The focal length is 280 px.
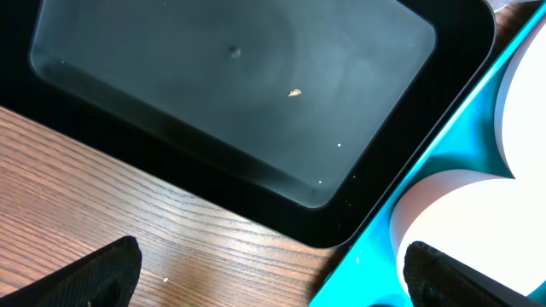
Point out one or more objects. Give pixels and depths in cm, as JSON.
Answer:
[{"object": "bowl", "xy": [451, 212], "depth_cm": 18.5}, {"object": "black tray", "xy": [239, 94], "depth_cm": 20.3}, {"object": "crumb", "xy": [293, 92], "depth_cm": 20.3}]

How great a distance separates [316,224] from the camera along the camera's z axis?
0.227 metres

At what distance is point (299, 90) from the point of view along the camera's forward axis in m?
0.203

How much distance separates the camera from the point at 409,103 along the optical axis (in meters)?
0.201

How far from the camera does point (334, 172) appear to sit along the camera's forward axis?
226 millimetres

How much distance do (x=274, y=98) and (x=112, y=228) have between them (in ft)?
0.591

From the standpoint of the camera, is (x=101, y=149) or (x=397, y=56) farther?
(x=397, y=56)

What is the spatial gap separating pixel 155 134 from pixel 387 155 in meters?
0.174

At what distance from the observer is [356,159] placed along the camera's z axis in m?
0.223

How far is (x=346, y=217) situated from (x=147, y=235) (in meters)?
0.172

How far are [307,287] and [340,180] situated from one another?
0.389ft

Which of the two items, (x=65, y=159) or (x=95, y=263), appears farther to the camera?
(x=65, y=159)

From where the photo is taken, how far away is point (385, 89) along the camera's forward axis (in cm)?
20.4

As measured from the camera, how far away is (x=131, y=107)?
204 mm

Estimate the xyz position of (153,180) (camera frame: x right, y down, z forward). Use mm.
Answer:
(-99, 21, 227)

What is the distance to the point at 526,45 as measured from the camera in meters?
0.177

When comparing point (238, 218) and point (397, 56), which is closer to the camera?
point (397, 56)

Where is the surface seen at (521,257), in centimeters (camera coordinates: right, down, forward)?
(19.6, 8.2, 21.7)
